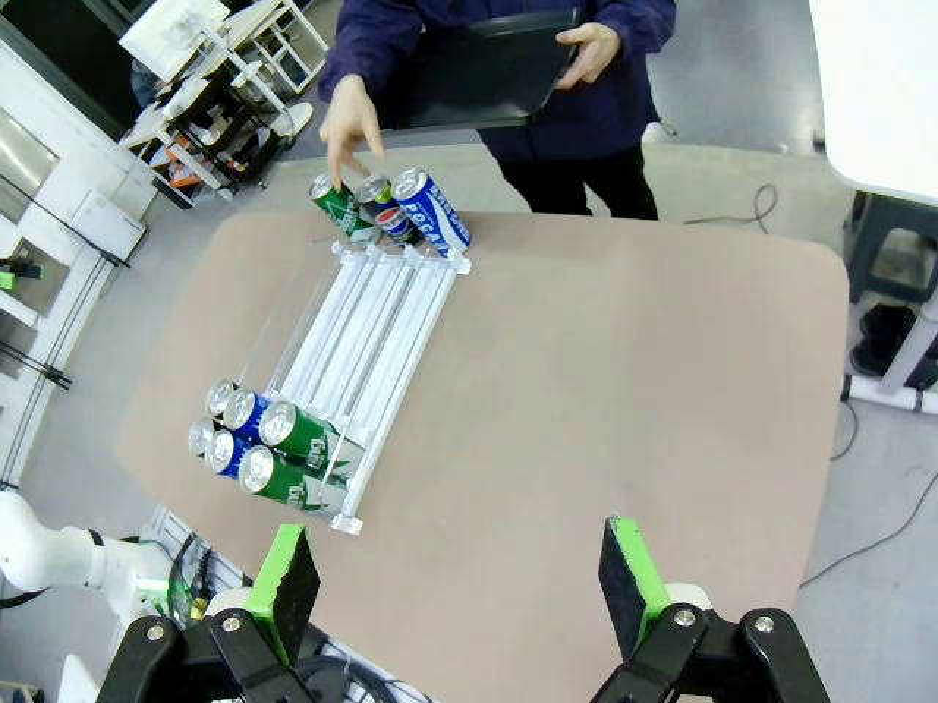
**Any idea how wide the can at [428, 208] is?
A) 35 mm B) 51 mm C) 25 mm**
B

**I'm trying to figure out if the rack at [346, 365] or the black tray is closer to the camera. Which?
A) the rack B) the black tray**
B

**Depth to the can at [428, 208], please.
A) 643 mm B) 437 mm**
A

